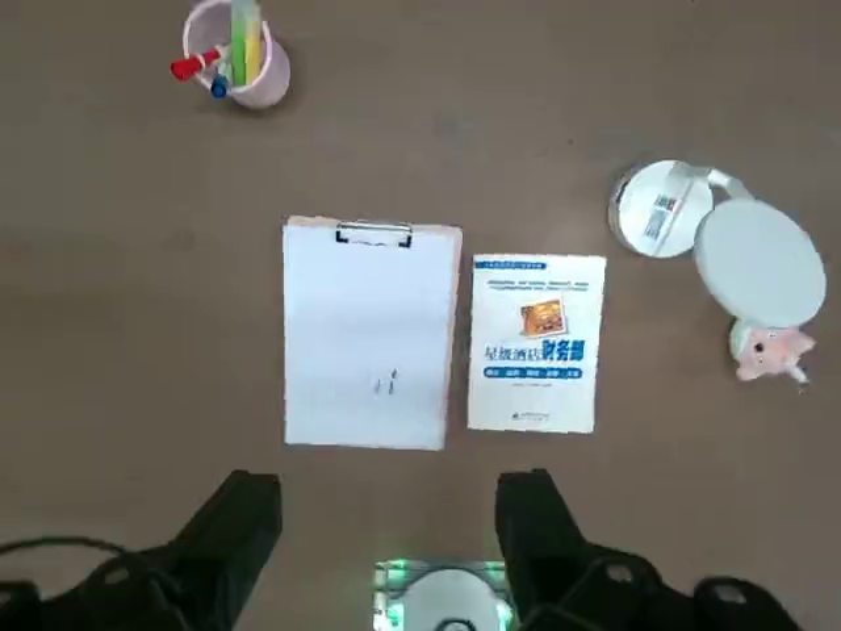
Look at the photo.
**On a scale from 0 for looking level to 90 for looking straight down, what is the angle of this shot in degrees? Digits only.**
78

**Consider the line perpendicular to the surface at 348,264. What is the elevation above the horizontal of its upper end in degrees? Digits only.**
88

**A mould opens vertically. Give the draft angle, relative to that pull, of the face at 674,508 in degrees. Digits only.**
90

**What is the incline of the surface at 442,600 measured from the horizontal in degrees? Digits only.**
11

